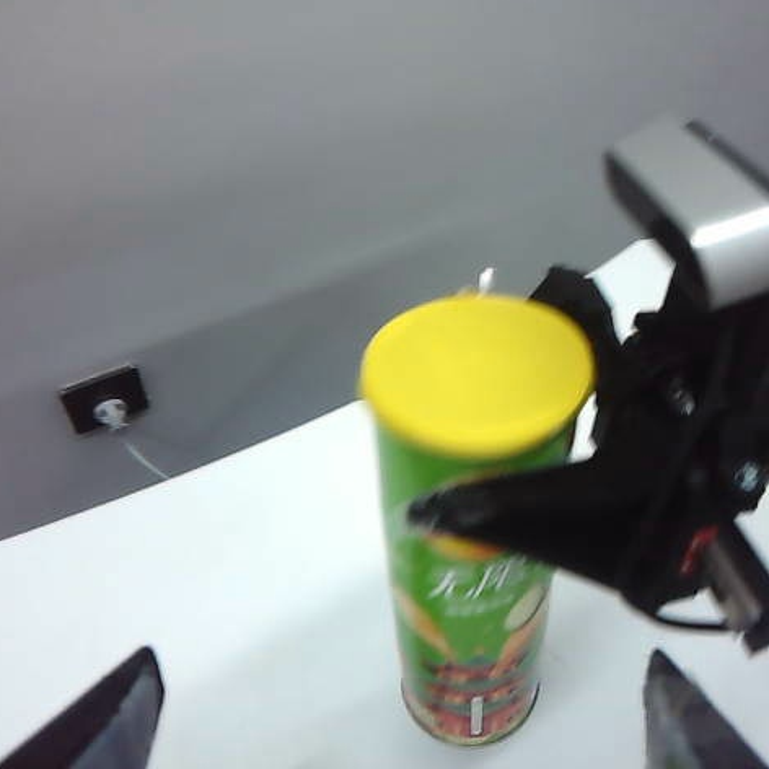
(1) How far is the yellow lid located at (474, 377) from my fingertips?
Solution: It's 129 millimetres.
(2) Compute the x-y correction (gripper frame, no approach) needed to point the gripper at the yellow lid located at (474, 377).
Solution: Go 9 millimetres to the right and 26 millimetres down.
